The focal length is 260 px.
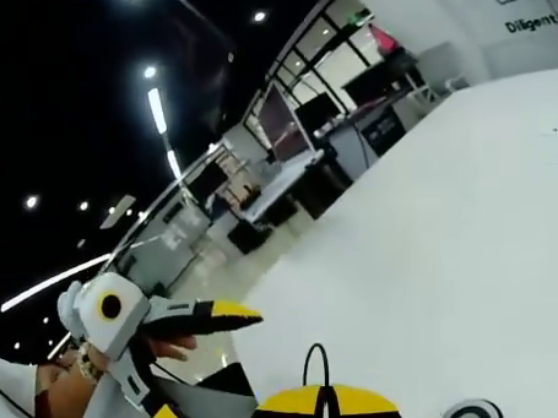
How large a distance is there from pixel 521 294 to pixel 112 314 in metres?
0.360

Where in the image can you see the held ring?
(318, 368)

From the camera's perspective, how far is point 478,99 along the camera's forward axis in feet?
1.869

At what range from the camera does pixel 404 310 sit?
0.219 m

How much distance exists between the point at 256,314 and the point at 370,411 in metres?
0.167

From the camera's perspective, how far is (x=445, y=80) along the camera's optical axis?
5.558ft

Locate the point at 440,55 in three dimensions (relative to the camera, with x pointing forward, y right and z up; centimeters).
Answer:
(159.8, 123.7, 138.6)

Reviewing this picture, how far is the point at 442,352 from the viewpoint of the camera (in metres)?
0.152

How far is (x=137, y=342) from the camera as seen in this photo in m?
0.213

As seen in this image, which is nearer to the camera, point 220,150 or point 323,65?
point 323,65

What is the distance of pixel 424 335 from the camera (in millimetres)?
178

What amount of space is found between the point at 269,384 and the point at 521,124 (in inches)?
24.27

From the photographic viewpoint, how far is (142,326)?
0.713 ft

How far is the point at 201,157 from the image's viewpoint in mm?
5469

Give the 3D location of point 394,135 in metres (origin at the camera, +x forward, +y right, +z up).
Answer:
(2.019, 0.950, 0.670)

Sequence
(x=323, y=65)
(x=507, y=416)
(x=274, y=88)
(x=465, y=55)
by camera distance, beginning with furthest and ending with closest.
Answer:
(x=323, y=65), (x=465, y=55), (x=274, y=88), (x=507, y=416)

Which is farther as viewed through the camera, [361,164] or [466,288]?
[361,164]

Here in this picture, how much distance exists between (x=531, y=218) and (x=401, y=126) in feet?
6.979
